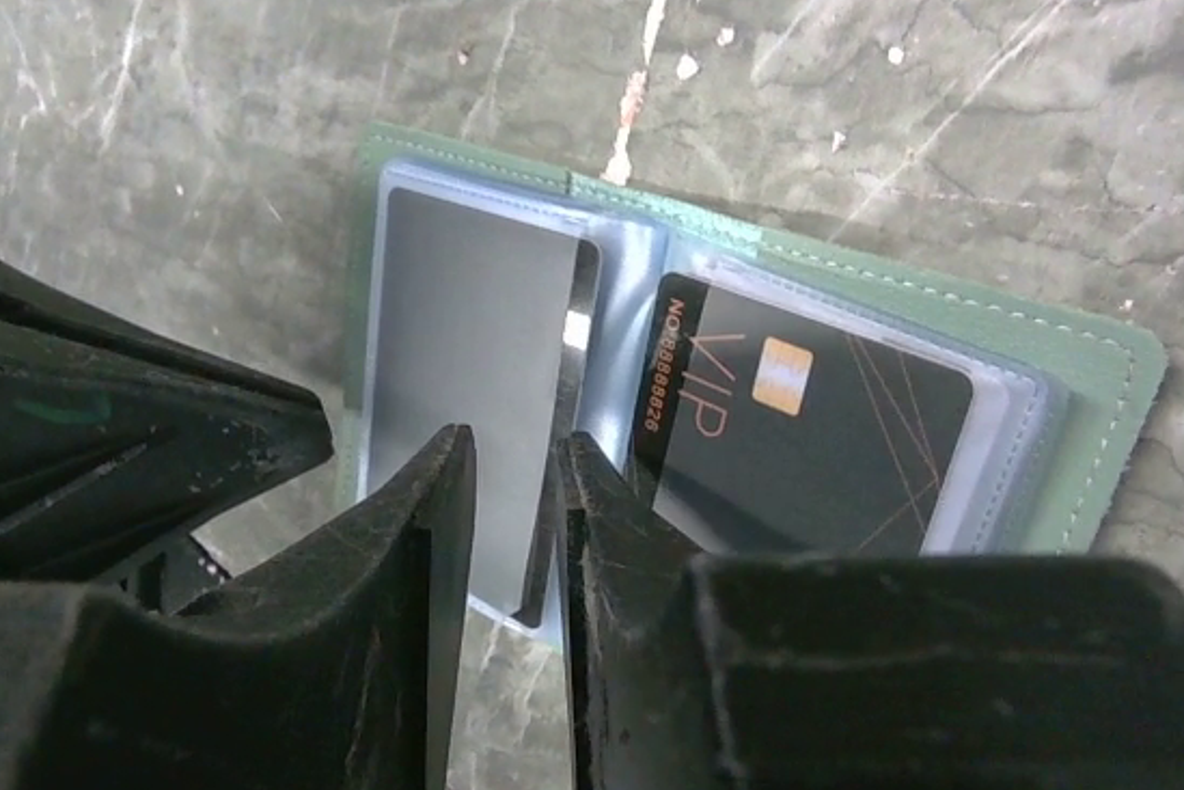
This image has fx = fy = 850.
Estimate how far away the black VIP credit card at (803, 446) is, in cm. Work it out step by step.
Real size ≈ 5.2 cm
Opposite edges: (640, 394), (939, 490)
Size in pixels = √((939 − 640)² + (490 − 394)²) = 314 px
Depth = focal length × real size / size in pixels = 850 × 5.2 / 314 = 14.1 cm
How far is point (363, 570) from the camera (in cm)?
8.6
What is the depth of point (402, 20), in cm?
19.0
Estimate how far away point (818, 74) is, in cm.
13.6
